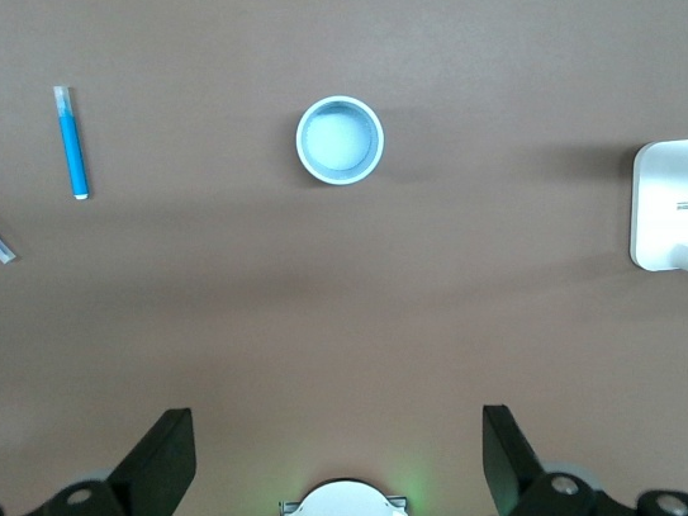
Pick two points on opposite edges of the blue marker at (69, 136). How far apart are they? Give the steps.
True size ≈ 13.2 cm
Endpoints: (60, 87), (82, 199)
Size in the image = √((82 − 60)² + (199 − 87)²) = 114 px
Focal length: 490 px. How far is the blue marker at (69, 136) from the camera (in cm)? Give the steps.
Depth = focal length × true size / size in the image = 490 × 13.2 / 114 = 56.7 cm
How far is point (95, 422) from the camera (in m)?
0.673
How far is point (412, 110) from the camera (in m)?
0.596
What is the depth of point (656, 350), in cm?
69.0
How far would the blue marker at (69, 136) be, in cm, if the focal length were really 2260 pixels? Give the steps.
Depth = focal length × true size / size in the image = 2260 × 13.2 / 114 = 261.7 cm
